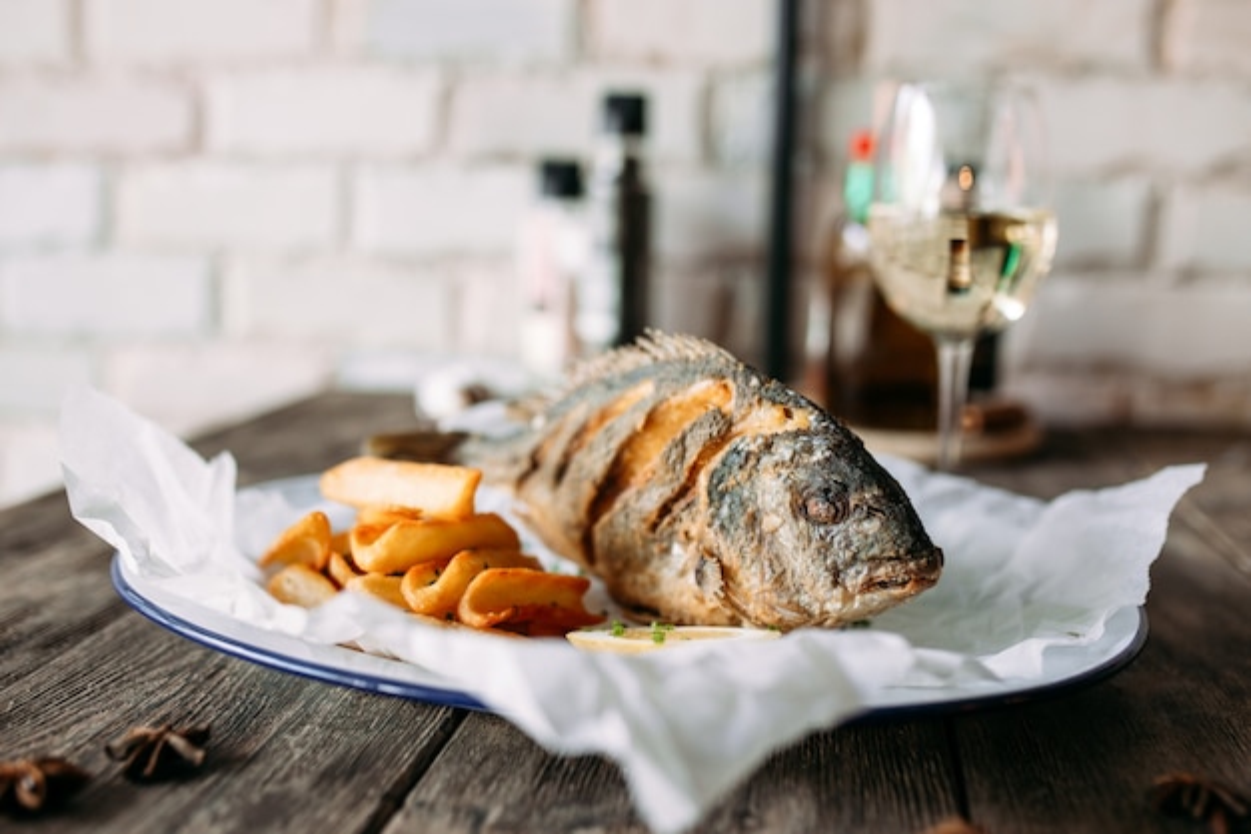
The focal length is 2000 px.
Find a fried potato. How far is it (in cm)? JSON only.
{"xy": [428, 541], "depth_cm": 63.3}
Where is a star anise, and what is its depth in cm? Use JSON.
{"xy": [158, 751], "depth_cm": 53.2}
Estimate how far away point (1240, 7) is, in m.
1.164
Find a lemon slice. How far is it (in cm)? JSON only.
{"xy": [658, 637], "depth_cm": 57.9}
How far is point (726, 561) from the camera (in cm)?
62.1
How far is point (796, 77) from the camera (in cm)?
120.6
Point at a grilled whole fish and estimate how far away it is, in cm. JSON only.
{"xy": [708, 493], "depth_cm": 63.1}
